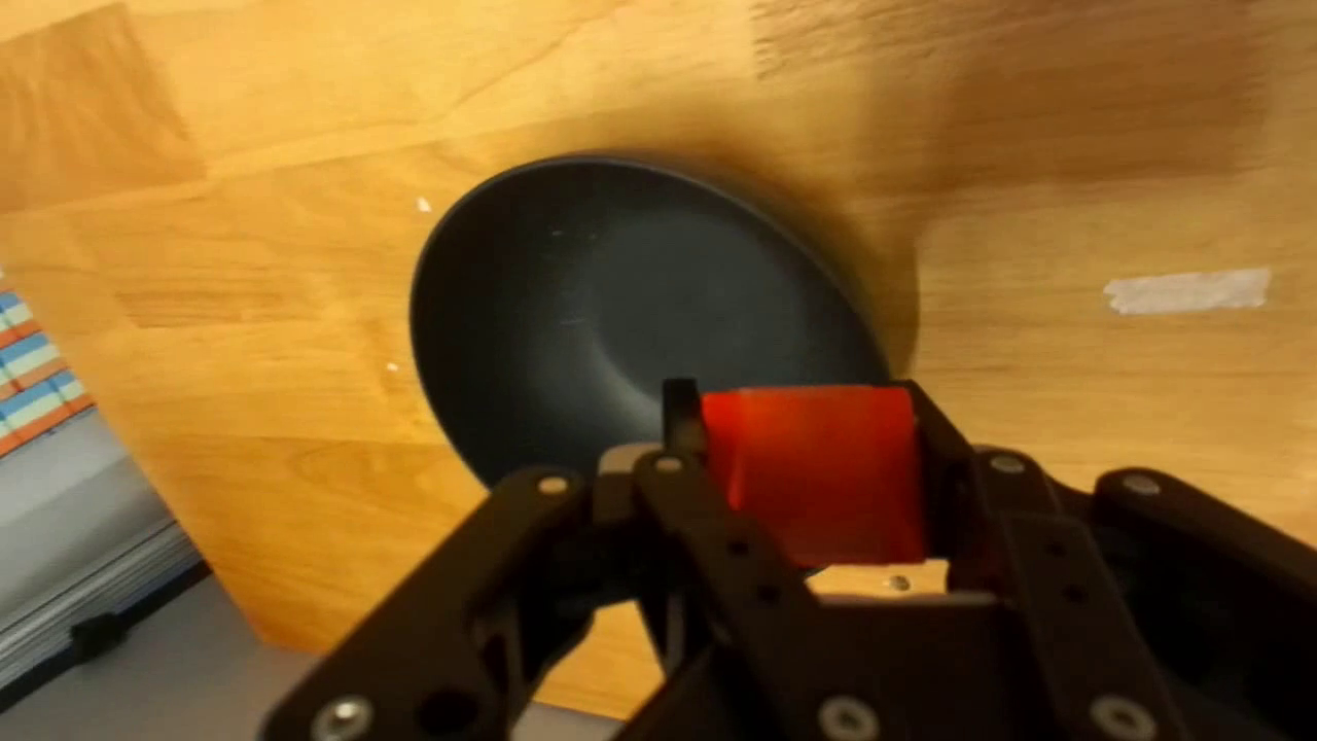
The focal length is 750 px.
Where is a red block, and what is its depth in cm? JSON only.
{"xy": [818, 474], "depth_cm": 14.2}
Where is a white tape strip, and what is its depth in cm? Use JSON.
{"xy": [1188, 293], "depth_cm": 22.9}
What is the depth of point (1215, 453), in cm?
25.1
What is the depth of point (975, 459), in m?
0.129
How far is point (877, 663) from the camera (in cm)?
8.5
